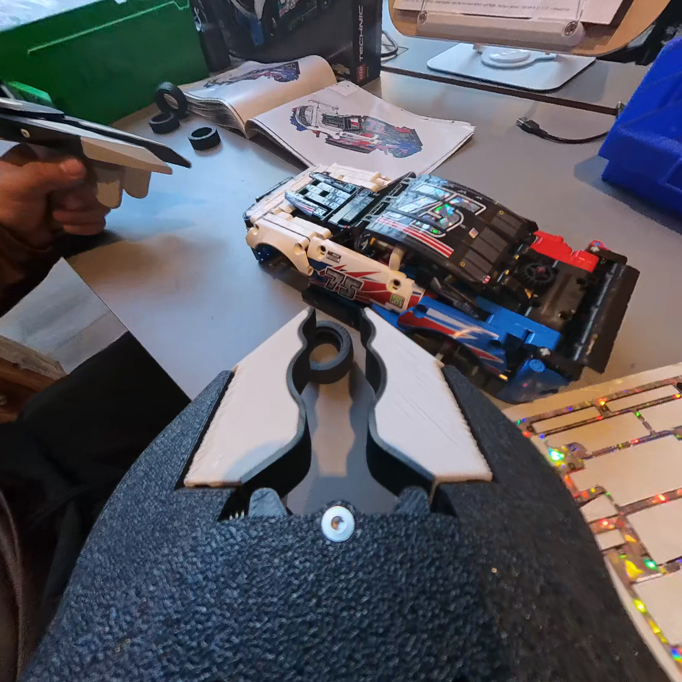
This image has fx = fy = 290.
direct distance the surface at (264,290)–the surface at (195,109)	42.6 centimeters
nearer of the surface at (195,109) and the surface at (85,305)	The surface at (195,109)
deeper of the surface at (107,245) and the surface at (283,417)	The surface at (107,245)
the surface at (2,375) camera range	81.5 centimeters
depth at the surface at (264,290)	26.5 centimeters
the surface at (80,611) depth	4.4 centimeters
